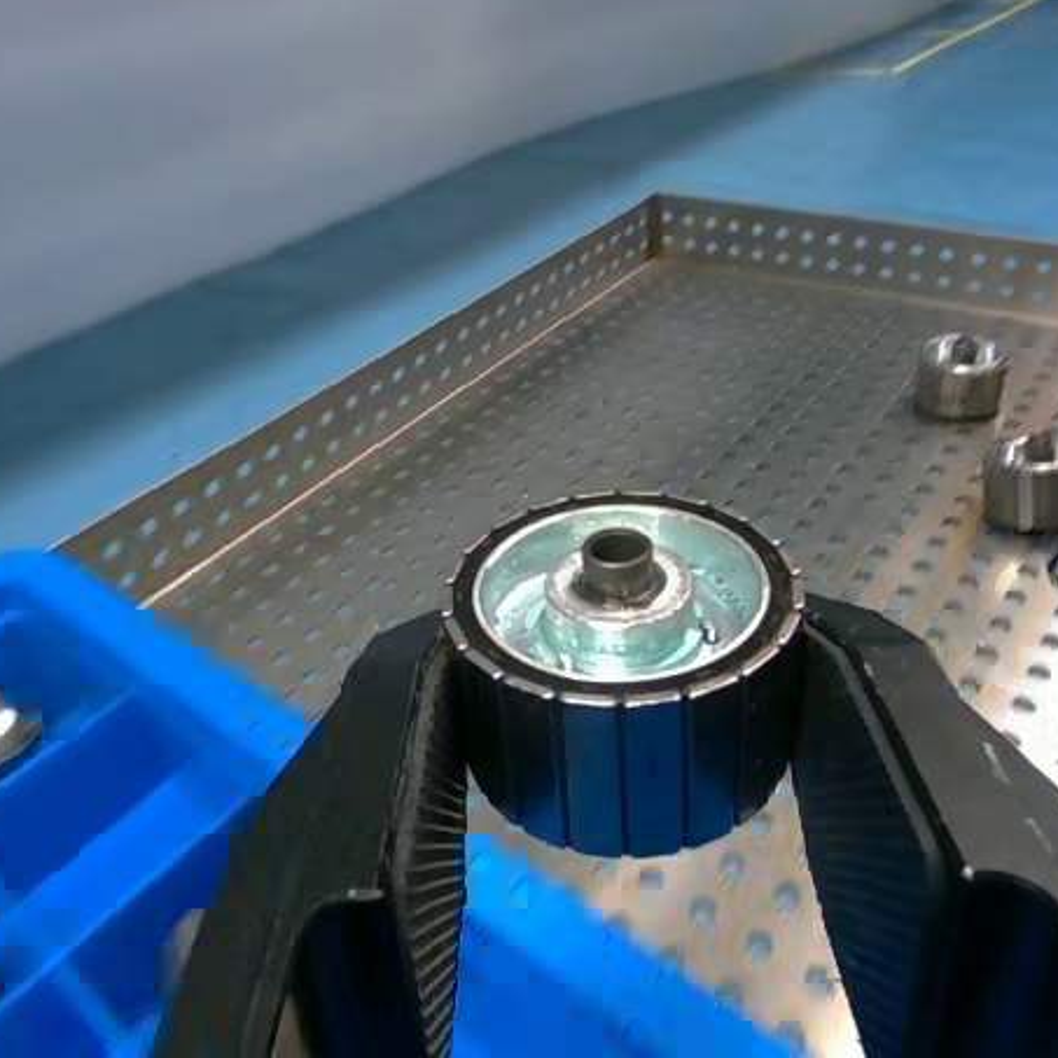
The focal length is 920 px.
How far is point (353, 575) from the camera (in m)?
0.34
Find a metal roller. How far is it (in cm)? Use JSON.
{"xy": [624, 624], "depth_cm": 8.4}
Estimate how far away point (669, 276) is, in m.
0.52
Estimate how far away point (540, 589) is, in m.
0.10
